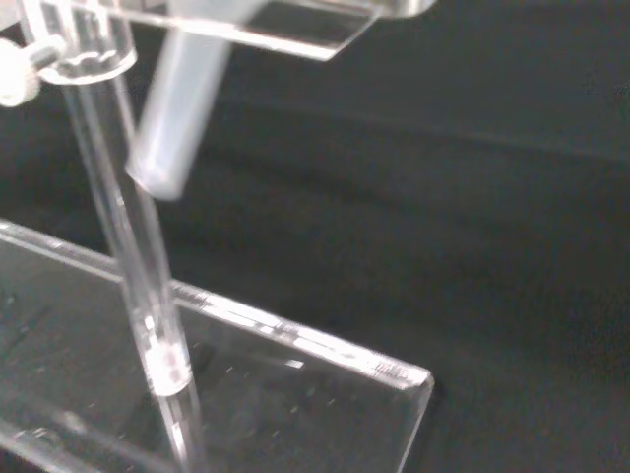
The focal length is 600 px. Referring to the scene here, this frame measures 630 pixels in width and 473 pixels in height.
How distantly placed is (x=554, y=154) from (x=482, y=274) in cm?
12.9

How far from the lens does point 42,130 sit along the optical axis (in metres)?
0.417

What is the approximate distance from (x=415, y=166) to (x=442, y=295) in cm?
11.3

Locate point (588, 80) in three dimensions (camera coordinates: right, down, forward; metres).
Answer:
(0.208, -0.121, 0.468)

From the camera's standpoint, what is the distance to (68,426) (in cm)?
24.4

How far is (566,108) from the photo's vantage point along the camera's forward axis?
1.425 ft

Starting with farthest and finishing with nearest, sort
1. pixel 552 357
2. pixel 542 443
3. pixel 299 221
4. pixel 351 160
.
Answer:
pixel 351 160 → pixel 299 221 → pixel 552 357 → pixel 542 443

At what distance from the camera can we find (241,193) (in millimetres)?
362

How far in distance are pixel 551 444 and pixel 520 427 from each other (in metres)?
0.013

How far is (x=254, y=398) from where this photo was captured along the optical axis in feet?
0.827

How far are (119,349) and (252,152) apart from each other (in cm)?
17.0

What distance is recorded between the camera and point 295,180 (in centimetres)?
37.1

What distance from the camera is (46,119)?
0.429m

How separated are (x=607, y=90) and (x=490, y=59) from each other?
0.093 metres

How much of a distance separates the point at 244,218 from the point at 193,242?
0.034 m

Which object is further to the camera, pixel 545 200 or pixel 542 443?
pixel 545 200

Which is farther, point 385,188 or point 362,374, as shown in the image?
point 385,188

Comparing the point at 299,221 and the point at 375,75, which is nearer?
the point at 299,221

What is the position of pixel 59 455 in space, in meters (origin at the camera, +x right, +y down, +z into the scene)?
(-0.099, 0.084, 0.234)

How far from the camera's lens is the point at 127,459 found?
0.232m

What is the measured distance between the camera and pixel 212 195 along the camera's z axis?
0.361 m

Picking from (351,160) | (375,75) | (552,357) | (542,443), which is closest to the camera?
(542,443)

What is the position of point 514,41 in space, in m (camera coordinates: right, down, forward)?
(0.169, -0.169, 0.522)
